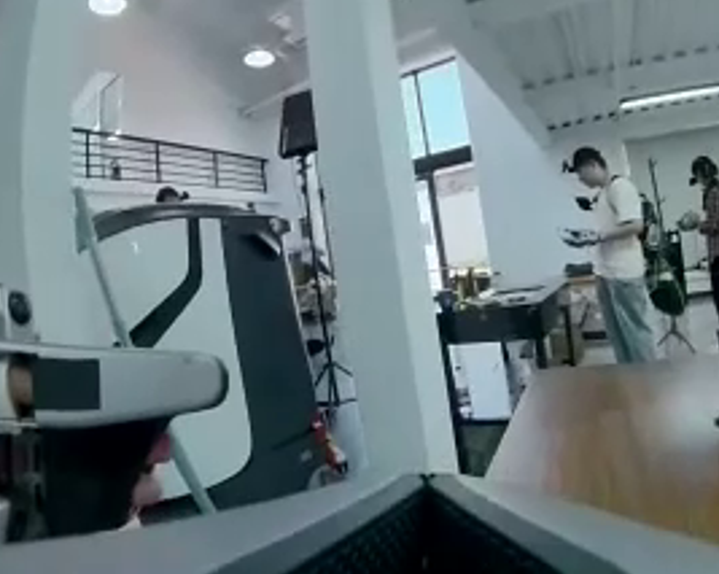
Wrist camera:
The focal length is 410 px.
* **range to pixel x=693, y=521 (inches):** 13.0
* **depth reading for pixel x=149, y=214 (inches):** 44.0
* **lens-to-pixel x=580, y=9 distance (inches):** 96.7
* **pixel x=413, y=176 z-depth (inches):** 52.0
